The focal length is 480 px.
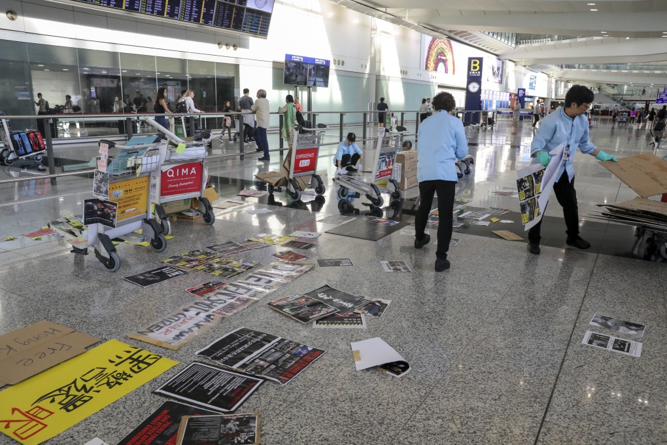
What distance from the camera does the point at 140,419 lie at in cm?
220

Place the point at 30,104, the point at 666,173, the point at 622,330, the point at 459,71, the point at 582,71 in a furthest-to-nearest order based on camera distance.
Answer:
the point at 582,71
the point at 459,71
the point at 30,104
the point at 666,173
the point at 622,330

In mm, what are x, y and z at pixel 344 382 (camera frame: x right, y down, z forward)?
(56, 836, 2508)

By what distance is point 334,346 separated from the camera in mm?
2875

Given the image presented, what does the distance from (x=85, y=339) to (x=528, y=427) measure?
8.15 ft

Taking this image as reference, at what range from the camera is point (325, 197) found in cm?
737

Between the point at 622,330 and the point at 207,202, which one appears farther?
the point at 207,202

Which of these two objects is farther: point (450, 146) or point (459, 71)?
point (459, 71)

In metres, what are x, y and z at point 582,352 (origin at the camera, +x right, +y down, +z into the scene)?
(1.47, 0.76, 2.82)

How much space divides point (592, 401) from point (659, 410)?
11.5 inches

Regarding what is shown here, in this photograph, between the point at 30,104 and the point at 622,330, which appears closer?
the point at 622,330

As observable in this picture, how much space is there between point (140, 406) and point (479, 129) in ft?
79.8

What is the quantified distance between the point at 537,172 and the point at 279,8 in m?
16.7

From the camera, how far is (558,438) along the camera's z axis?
2.10m

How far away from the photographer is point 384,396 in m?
2.39

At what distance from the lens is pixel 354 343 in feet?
9.49

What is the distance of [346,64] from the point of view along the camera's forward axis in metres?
23.1

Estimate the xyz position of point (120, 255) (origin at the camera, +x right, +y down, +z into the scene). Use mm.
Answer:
(-2005, 311, 4516)

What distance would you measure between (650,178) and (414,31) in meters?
25.9

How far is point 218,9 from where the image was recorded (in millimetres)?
15148

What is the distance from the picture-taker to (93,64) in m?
13.2

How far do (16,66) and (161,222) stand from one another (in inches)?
381

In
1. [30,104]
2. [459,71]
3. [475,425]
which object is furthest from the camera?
[459,71]
